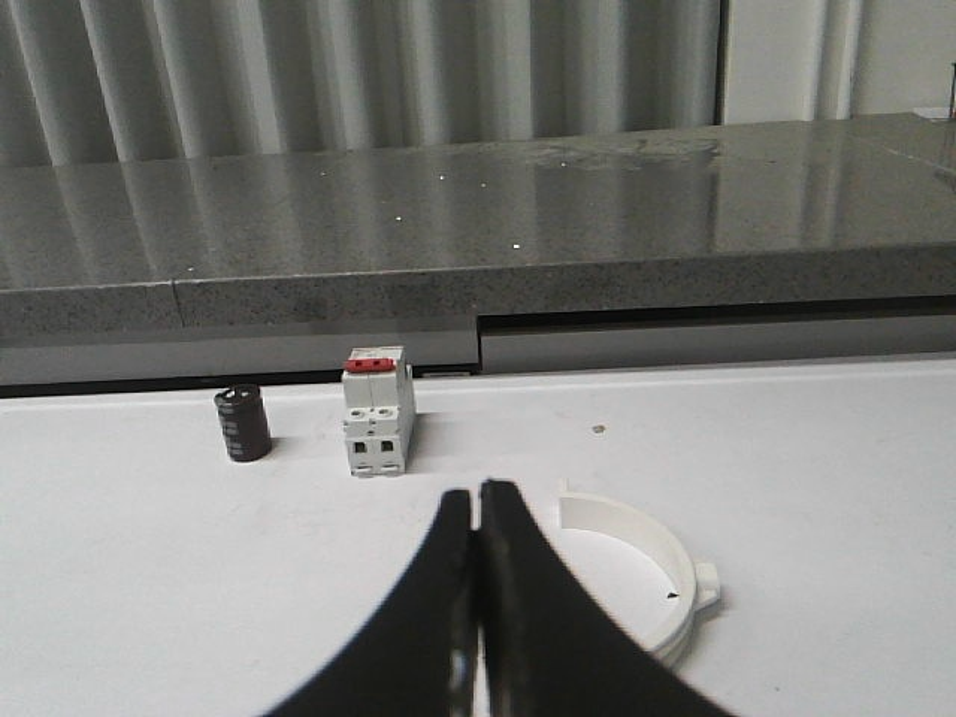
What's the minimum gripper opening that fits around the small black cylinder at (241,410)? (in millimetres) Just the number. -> 27
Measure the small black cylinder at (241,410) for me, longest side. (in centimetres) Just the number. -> 5
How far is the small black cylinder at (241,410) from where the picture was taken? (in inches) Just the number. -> 19
